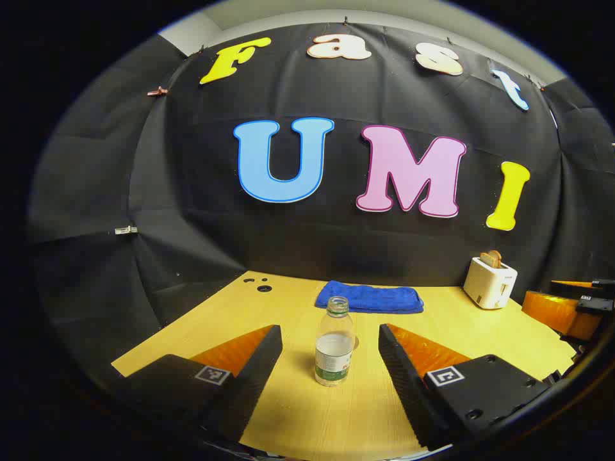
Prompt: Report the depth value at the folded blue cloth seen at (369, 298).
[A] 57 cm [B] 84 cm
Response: [A]

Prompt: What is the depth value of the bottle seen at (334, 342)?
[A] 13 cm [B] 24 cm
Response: [B]

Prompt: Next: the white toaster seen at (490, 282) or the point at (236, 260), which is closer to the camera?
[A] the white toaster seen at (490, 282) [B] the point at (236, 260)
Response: [A]

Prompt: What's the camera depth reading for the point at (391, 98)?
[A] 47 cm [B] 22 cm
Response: [A]

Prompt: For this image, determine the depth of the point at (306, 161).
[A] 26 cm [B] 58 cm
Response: [B]

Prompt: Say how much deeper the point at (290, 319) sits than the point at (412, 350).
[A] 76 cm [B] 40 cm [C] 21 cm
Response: [B]

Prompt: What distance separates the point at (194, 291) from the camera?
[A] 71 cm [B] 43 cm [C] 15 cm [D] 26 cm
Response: [A]

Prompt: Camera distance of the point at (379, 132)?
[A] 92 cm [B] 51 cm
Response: [B]

